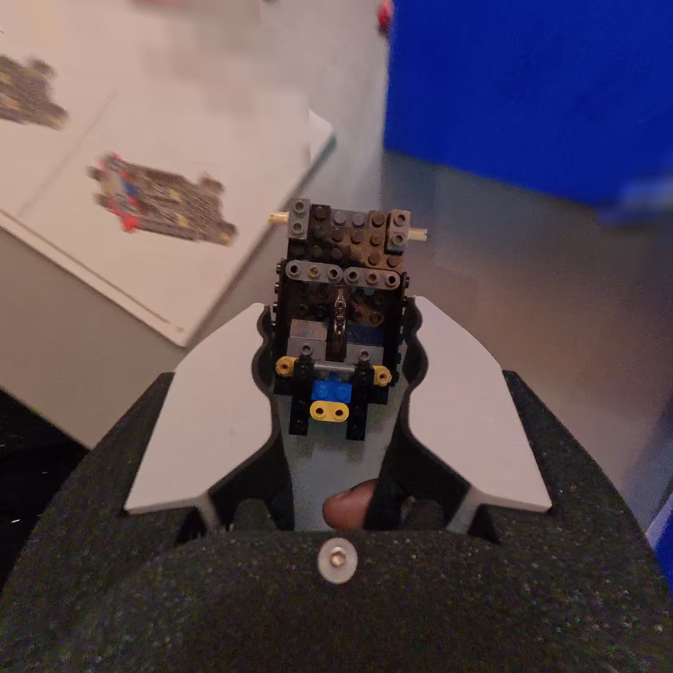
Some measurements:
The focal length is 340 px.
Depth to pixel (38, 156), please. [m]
0.157 metres
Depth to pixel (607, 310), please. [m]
0.165 metres
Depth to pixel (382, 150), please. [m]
0.164 metres
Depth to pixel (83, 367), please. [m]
0.159 metres
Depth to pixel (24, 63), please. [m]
0.157 metres
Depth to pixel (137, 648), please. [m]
0.043 metres
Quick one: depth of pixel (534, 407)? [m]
0.079 metres
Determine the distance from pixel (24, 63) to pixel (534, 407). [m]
0.253 metres
